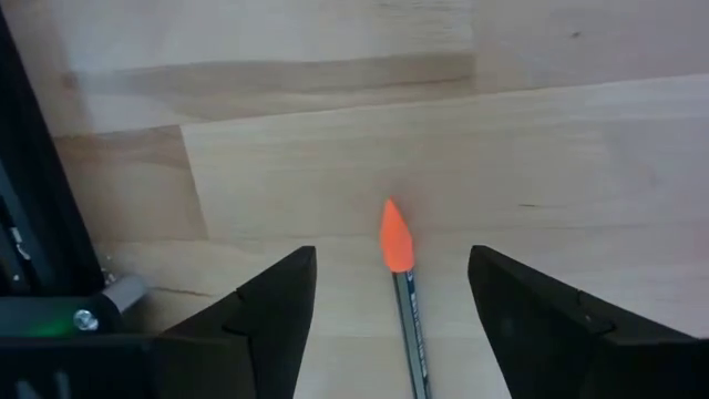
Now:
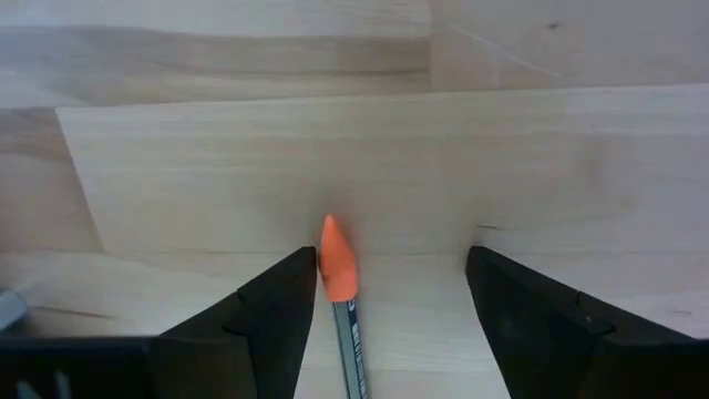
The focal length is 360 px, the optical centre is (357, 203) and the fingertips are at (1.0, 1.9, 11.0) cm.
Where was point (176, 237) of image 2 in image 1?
[268, 224]
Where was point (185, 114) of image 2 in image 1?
[279, 124]
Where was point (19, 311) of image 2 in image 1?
[139, 293]
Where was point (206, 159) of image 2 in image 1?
[294, 158]
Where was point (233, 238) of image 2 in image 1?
[315, 224]
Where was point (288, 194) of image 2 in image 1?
[359, 184]
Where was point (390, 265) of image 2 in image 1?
[443, 241]
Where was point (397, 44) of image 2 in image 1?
[447, 58]
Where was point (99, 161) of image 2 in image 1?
[210, 165]
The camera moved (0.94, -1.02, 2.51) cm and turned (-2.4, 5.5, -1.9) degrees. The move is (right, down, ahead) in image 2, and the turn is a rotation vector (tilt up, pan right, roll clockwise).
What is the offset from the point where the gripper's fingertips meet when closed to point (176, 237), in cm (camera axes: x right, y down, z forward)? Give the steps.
Match in image 1: (268, 224)
Lens distortion: small
With the camera's turn undone = (268, 224) rotated by (2.4, -5.5, 1.9) degrees = (230, 206)
Parallax in x = 230 − 176 = 54 px
Pixels from centre = 230 − 357 = -127 px
Depth = (focal length × move right − pixels from centre × move ahead) / parallax = (360 × 0.94 − (-127) × 2.51) / 54 = (338.4 − (-318.77)) / 54 = 657.17 / 54 = 12.2 cm
Right of the camera = (x − centre x) × depth / focal length = (176 − 357) × 12.2 / 360 = -6.1 cm
Down from the camera = (y − centre y) × depth / focal length = (237 − 203) × 12.2 / 360 = 1.2 cm
Offset = (right, down, depth) − fingertips = (-6.1, 1.2, 12.2) − (1.0, 1.9, 11.0) = (-7.1, -0.7, 1.2) cm
Is that point where the fingertips would close? no
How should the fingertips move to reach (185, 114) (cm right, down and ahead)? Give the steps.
Match in image 1: (279, 124)
Lens distortion: small
With the camera's turn undone = (279, 124) rotated by (2.4, -5.5, 1.9) degrees = (244, 103)
Parallax in x = 244 − 185 = 59 px
Pixels from centre = 244 − 357 = -113 px
Depth = (focal length × move right − pixels from centre × move ahead) / parallax = (360 × 0.94 − (-113) × 2.51) / 59 = (338.4 − (-283.63)) / 59 = 622.03 / 59 = 10.5 cm
Right of the camera = (x − centre x) × depth / focal length = (185 − 357) × 10.5 / 360 = -5.0 cm
Down from the camera = (y − centre y) × depth / focal length = (114 − 203) × 10.5 / 360 = -2.6 cm
Offset = (right, down, depth) − fingertips = (-5.0, -2.6, 10.5) − (1.0, 1.9, 11.0) = (-6.0, -4.5, -0.5) cm
Is that point where the fingertips would close? no
